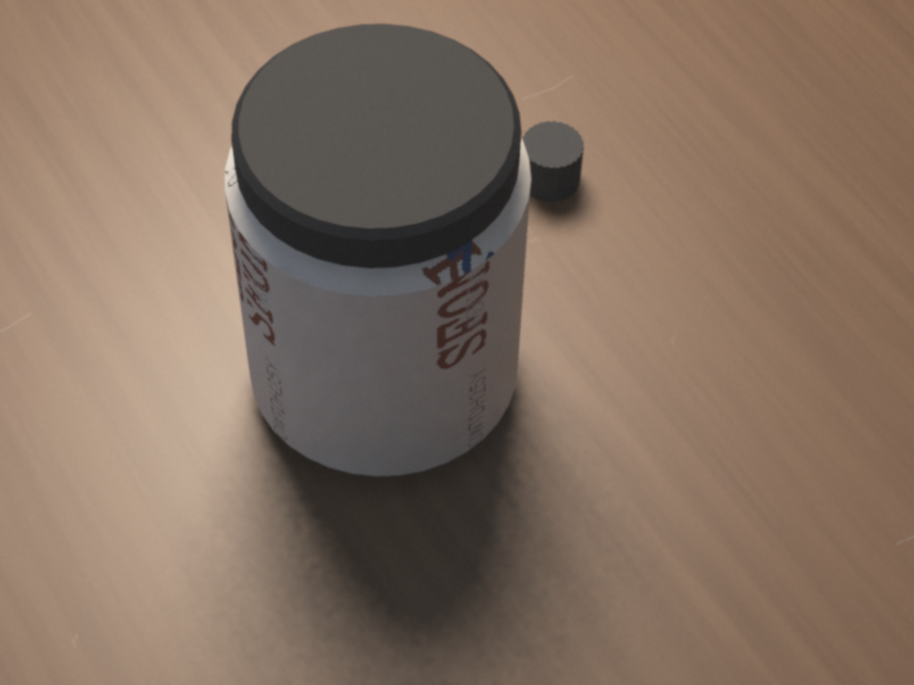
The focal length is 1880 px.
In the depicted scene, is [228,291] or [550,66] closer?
[228,291]

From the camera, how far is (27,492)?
1.745 feet

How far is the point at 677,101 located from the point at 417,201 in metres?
0.20

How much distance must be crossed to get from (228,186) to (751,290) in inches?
7.07

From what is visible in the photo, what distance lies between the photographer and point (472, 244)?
466 mm

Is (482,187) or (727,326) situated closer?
(482,187)

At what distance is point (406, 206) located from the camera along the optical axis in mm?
452

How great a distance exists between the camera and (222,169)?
60.3 cm

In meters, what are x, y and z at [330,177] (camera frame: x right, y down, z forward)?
(-0.031, -0.040, 0.457)

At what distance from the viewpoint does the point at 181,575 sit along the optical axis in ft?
1.70

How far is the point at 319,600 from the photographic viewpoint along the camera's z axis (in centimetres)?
51.3

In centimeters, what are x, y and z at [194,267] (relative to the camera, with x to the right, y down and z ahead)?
(-8.1, -2.3, 58.0)

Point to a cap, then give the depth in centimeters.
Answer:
(553,160), 58.5 centimeters

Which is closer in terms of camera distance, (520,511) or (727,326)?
(520,511)

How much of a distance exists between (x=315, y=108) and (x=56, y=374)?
0.450 ft

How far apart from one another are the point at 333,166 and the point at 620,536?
0.462 ft

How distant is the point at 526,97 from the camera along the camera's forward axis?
24.54 inches

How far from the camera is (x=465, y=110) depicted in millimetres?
470
